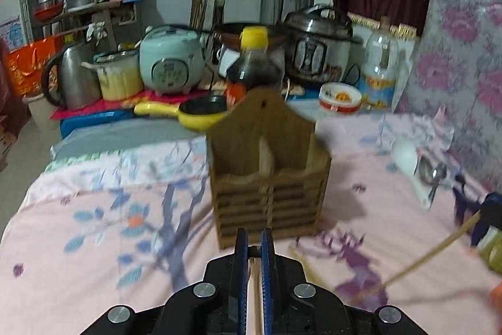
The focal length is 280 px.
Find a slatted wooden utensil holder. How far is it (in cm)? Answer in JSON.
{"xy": [269, 176], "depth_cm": 31.4}
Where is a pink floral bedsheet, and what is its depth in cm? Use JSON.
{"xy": [84, 266], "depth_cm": 31.5}
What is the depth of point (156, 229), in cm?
37.9
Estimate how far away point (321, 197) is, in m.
0.350
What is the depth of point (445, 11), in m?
0.485
